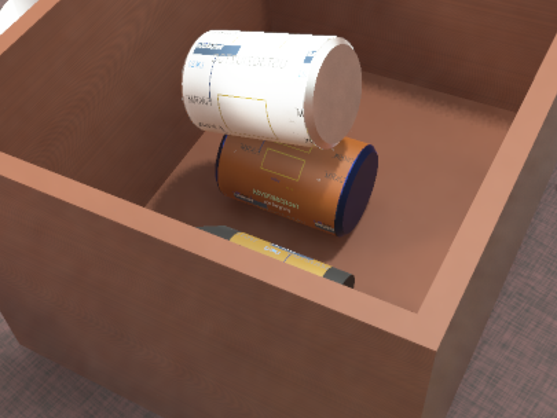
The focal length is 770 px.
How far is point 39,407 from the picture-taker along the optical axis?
0.53 meters

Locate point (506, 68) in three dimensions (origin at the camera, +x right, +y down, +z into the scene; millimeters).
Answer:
(190, -117, 672)

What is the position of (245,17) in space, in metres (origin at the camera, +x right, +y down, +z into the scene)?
(-0.030, -0.172, 0.704)

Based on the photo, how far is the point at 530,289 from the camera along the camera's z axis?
58.1 centimetres

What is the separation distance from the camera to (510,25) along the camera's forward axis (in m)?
0.64

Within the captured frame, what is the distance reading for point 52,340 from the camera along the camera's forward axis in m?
0.52

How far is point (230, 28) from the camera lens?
0.68 metres

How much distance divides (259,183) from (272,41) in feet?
0.37

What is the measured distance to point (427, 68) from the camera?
27.95 inches

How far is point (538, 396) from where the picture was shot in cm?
52.4

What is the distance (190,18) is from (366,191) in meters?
0.20

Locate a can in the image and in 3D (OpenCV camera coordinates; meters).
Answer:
[300, 179], at (0.016, -0.022, 0.575)

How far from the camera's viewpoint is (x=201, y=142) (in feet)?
2.28
